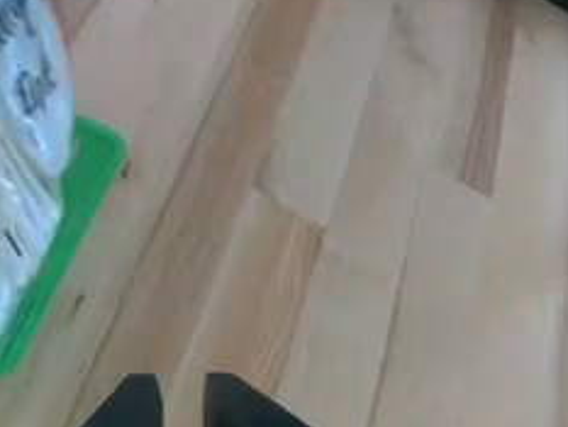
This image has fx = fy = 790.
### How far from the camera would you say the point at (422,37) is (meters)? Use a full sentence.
The range from the camera to the point at (422,37) is 0.533m.

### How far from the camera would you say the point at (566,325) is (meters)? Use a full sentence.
The range from the camera to the point at (566,325) is 0.451m.

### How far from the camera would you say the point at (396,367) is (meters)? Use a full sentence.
The range from the camera to the point at (396,367) is 0.382m.

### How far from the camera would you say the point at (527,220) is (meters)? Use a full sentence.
The range from the camera to the point at (527,220) is 0.483m.

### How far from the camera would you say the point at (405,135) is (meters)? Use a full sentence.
The range from the camera to the point at (405,135) is 0.475m.

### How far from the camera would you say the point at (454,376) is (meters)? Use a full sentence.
The range from the camera to the point at (454,376) is 0.396m.

